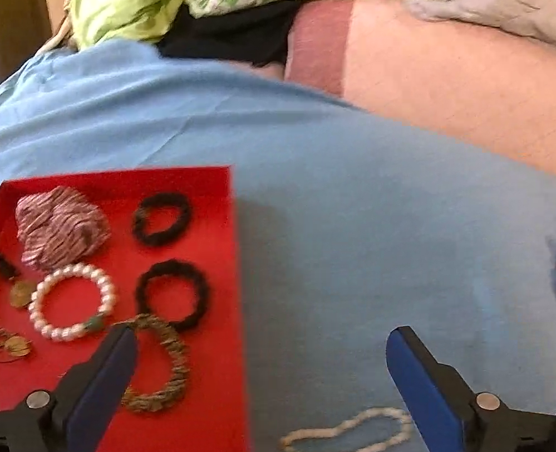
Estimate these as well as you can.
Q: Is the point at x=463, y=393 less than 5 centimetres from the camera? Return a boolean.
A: false
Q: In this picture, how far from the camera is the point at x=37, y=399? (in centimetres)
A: about 6.0 centimetres
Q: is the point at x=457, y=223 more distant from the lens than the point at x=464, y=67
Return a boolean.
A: false
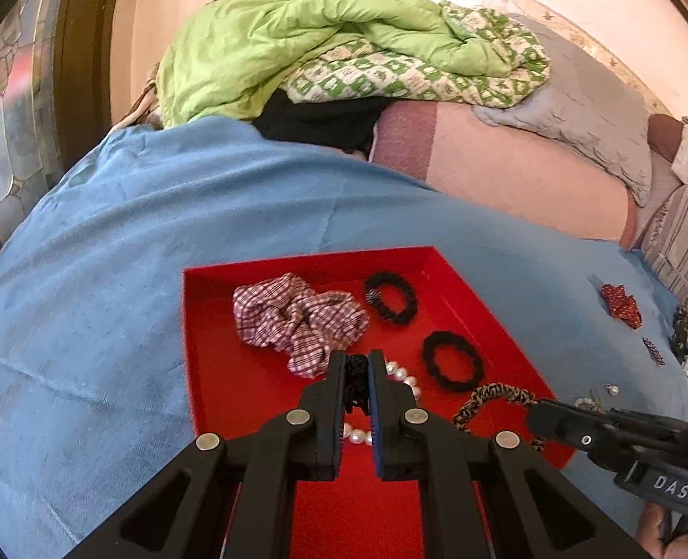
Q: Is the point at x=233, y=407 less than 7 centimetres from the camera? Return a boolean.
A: false
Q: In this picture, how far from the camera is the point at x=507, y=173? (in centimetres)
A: about 50.7 centimetres
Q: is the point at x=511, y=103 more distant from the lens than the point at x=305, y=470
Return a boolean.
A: true
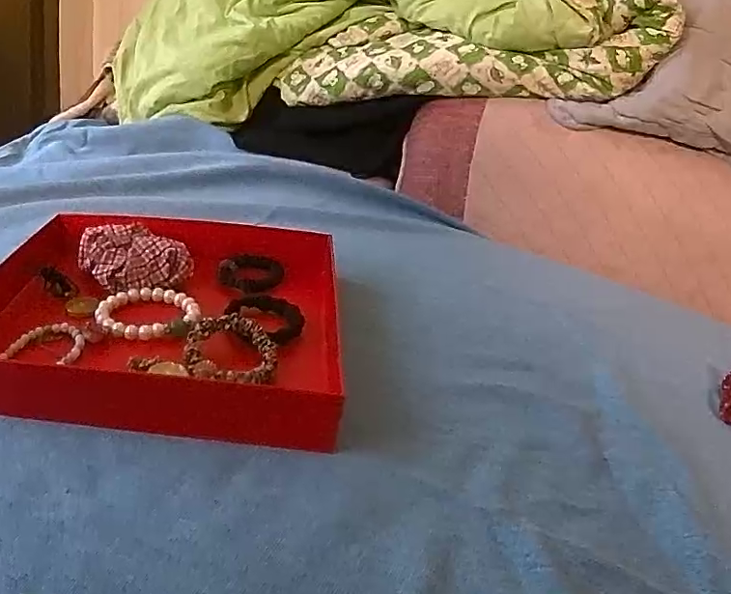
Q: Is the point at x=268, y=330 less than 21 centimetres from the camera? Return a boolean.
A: false
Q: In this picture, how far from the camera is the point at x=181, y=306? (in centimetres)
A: about 39.6 centimetres
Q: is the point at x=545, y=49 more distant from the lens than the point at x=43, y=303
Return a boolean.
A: true
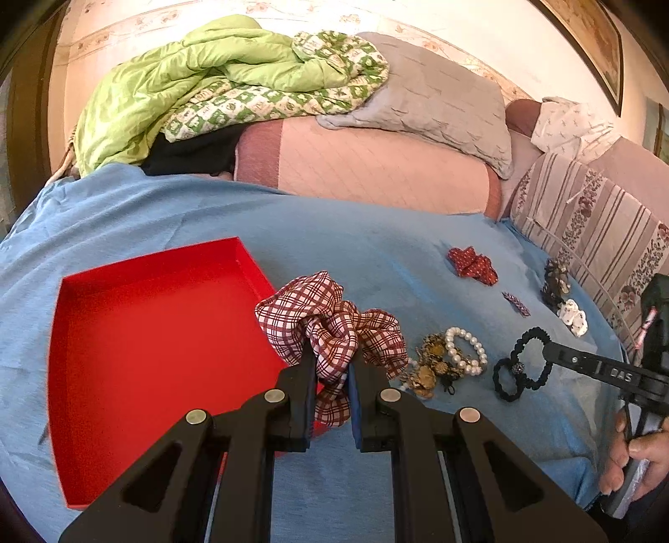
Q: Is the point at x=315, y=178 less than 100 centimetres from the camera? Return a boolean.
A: true
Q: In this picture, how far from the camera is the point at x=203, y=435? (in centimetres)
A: about 5.7 centimetres
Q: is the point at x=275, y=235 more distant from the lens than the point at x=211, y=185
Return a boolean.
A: false
